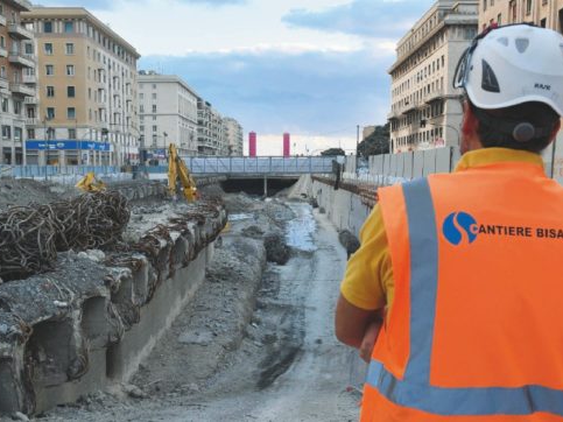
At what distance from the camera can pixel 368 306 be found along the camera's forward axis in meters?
1.74

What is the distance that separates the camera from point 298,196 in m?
74.7

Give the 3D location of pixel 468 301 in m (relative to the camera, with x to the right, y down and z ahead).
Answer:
(0.49, 0.24, 1.54)

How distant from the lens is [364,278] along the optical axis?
1681 millimetres

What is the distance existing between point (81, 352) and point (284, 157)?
2497 inches

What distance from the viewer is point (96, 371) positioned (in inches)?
397

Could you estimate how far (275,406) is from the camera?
389 inches

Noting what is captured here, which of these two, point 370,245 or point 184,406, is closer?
point 370,245

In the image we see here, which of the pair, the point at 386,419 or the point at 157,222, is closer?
the point at 386,419

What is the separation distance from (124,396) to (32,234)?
3.43m

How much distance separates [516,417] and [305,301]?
66.4 ft

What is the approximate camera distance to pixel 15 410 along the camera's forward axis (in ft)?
22.0

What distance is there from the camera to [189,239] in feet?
57.1

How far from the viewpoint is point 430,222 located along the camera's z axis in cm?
153

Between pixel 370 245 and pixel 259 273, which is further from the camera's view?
pixel 259 273

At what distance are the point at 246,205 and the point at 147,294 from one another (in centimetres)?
4349

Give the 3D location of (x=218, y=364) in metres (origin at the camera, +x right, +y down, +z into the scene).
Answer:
(-1.53, 3.73, 14.06)

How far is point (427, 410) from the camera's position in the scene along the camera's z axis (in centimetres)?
152

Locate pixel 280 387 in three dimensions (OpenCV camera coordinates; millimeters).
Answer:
(-28, 3853, 12634)

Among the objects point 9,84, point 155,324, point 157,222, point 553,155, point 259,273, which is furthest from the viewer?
point 9,84

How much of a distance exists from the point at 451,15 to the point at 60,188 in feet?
187

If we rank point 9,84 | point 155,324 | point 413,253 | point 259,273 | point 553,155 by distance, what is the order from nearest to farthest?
1. point 413,253
2. point 553,155
3. point 155,324
4. point 259,273
5. point 9,84

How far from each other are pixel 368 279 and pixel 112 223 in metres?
11.6
